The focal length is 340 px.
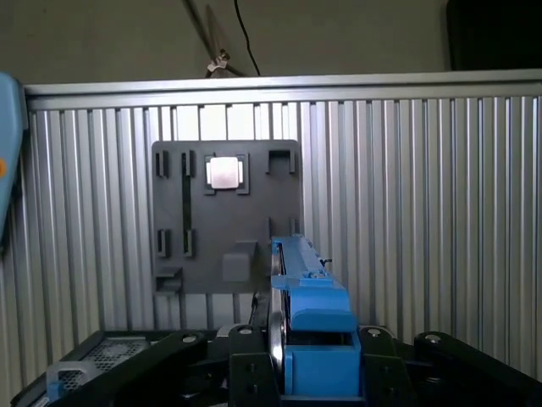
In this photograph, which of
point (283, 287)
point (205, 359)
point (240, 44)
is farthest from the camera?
point (240, 44)

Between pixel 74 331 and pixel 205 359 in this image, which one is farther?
pixel 74 331

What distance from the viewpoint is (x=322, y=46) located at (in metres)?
1.26

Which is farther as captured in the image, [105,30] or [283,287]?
[105,30]

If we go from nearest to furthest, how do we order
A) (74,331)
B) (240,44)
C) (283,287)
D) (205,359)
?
(205,359)
(283,287)
(74,331)
(240,44)

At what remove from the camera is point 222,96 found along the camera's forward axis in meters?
0.47

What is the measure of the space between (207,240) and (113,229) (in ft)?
0.45

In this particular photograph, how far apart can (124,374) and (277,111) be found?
0.43m

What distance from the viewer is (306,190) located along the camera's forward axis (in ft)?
1.58

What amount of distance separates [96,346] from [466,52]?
1.40m

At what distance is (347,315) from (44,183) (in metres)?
0.51

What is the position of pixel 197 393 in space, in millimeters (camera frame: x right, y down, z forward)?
(-23, 58, 103)

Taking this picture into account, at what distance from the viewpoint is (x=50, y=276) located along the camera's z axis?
475mm

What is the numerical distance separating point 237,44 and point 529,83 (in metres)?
1.02

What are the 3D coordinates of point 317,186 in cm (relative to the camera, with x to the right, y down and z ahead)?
(6.6, -3.0, 48.2)

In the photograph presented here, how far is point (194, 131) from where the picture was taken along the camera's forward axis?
0.48 m

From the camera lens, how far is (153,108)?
47.7 cm

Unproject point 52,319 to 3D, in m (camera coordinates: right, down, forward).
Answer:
(-0.313, 0.159, 0.475)

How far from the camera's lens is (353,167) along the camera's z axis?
1.583 feet

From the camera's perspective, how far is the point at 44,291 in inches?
18.70

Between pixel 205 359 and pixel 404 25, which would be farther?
pixel 404 25

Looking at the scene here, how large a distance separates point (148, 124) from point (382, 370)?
0.47m

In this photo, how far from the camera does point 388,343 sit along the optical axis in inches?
4.21
